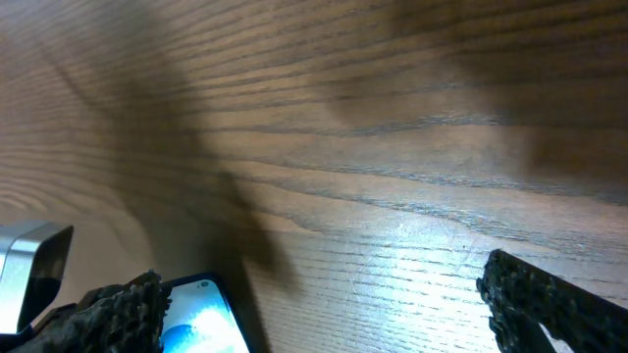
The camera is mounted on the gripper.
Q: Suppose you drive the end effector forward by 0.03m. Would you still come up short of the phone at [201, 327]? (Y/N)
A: Y
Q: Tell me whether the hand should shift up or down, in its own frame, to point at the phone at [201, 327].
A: down
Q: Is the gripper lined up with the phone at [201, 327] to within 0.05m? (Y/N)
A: N
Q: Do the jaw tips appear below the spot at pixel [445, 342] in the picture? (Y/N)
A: N
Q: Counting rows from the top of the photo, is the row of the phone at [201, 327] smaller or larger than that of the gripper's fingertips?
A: larger
